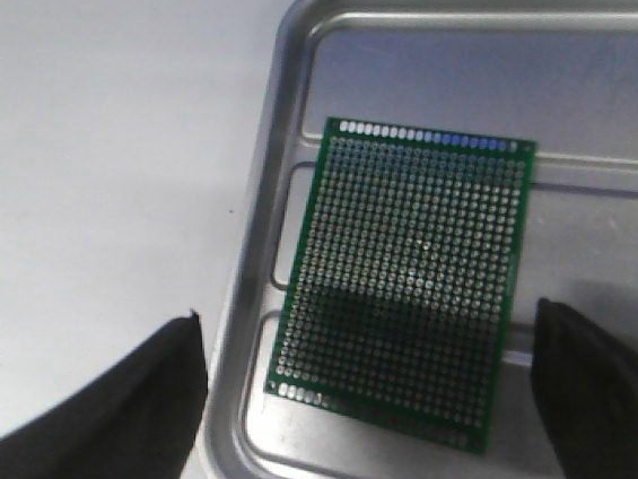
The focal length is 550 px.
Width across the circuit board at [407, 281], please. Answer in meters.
0.061m.

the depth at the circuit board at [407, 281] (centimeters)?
15.1cm.

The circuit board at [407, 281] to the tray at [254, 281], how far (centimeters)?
4.5cm.

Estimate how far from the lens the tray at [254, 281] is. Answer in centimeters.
16.1cm.

